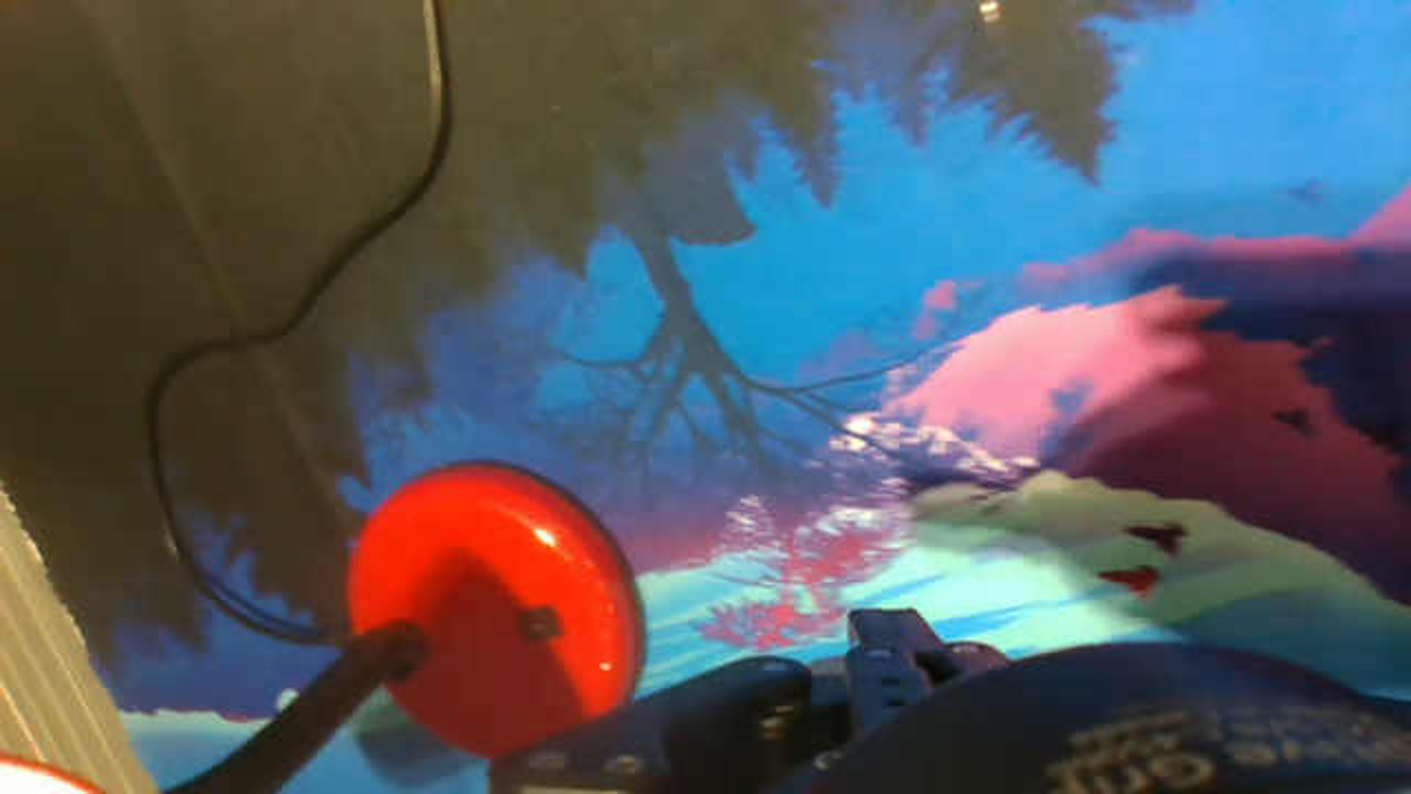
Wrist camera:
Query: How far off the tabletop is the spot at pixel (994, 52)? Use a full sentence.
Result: Relative to the tabletop, the height of the spot at pixel (994, 52) is 0mm.
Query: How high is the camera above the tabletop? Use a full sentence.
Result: The lens's height over the tabletop is 363mm.
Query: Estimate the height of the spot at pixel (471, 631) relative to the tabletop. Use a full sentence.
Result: Relative to the tabletop, the height of the spot at pixel (471, 631) is 25mm.
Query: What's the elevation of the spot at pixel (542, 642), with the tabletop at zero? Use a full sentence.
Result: The spot at pixel (542, 642) is 25mm above the tabletop.
